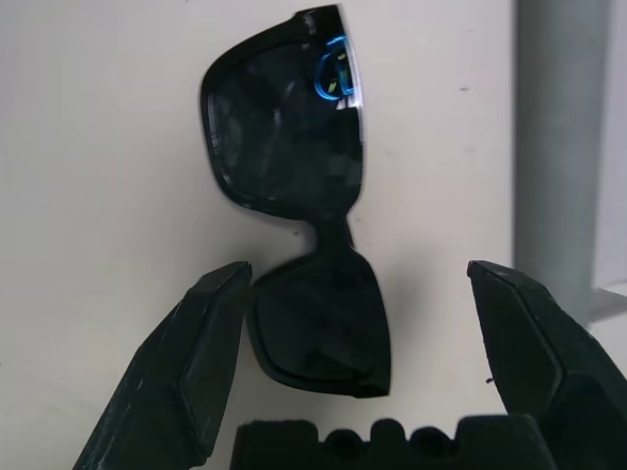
Is the surface at (117, 417) set back farther from the camera than the surface at (440, 306)?
No
Judging from the image, how far is the surface at (481, 139) from the surface at (80, 415) in centimetres? Reply in plain English.
In the real scene, the surface at (481, 139) and the surface at (80, 415) are separated by 19.3 cm, point to point.
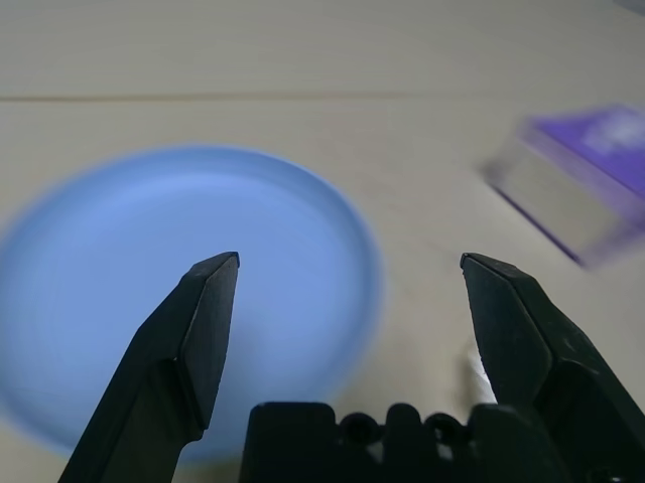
Is the surface at (205, 403) set back farther from the camera than the surface at (195, 108)?
No
Judging from the image, how far is the surface at (541, 359) from the surface at (195, 108) in centimetres? Reply in plain English.
In the real scene, the surface at (541, 359) and the surface at (195, 108) are separated by 35.7 cm, point to point.
